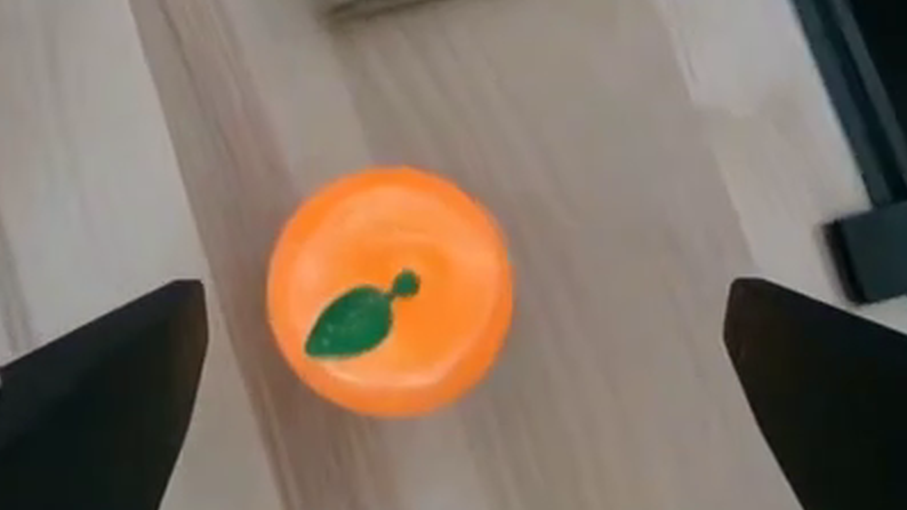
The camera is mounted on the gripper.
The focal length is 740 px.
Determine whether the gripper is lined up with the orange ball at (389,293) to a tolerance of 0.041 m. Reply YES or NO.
YES.

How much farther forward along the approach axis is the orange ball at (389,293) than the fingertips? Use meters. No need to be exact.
Around 0.04 m.

